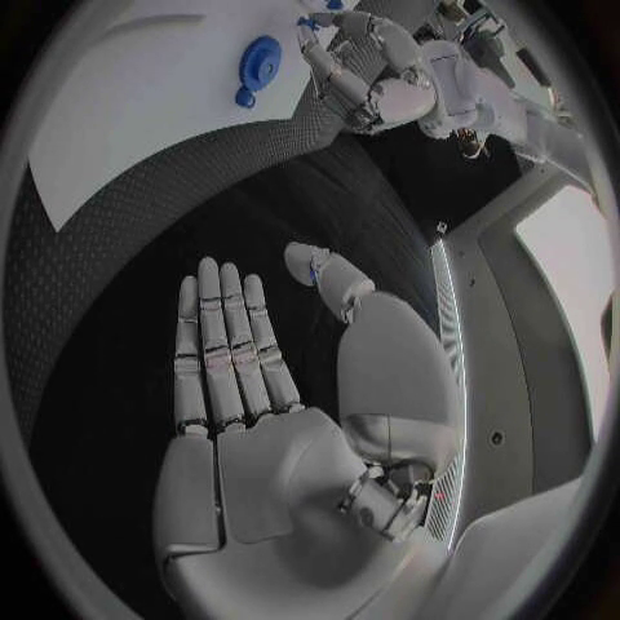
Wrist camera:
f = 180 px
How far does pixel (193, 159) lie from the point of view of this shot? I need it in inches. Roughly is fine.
7
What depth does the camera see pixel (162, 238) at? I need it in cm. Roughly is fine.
20
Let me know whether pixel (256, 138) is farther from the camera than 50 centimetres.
no
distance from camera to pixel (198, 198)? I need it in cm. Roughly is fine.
23
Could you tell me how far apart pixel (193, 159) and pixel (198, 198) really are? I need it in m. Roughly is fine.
0.08
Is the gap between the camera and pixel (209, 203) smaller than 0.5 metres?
yes
